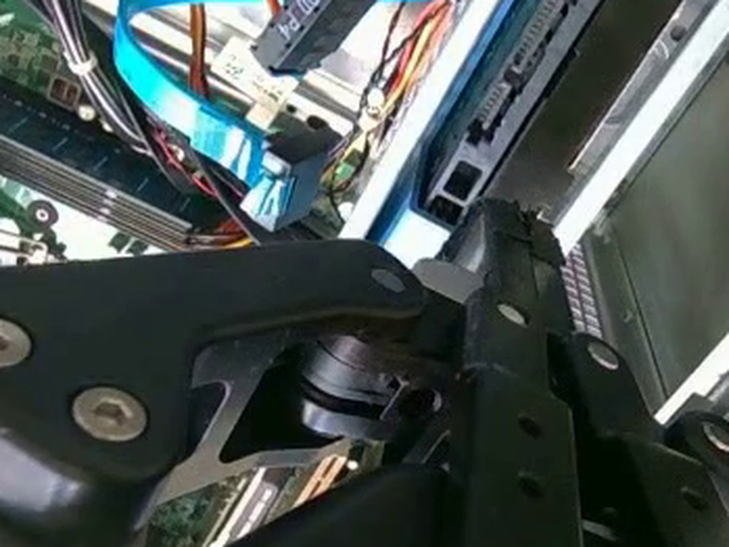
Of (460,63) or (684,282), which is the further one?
(684,282)

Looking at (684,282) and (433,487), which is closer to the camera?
(433,487)

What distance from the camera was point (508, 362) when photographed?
0.344 feet

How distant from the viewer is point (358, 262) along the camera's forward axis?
11.4cm

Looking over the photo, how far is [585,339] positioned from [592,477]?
2.7cm

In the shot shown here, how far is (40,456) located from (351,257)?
5.6cm

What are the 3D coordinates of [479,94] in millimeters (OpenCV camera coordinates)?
(23, -36, 168)

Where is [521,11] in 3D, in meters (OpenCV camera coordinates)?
(0.031, -0.051, 0.161)

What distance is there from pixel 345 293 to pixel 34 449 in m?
0.05

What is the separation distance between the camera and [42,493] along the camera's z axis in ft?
0.22

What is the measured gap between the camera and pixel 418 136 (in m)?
0.17

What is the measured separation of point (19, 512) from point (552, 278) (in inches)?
3.69

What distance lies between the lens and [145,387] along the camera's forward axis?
0.08 meters

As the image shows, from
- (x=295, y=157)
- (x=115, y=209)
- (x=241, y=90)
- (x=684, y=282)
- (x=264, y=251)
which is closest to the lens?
(x=264, y=251)

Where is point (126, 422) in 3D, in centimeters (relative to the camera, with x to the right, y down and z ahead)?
(-2.0, 1.3, 7.3)

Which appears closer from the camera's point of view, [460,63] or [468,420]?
[468,420]

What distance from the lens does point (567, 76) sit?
157mm

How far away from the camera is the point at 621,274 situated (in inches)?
11.34

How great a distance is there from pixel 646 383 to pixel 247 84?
15.2cm

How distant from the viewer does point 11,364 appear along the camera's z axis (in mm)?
73

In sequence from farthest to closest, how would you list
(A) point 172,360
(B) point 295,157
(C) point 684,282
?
(C) point 684,282
(B) point 295,157
(A) point 172,360

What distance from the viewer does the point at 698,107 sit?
0.29 meters
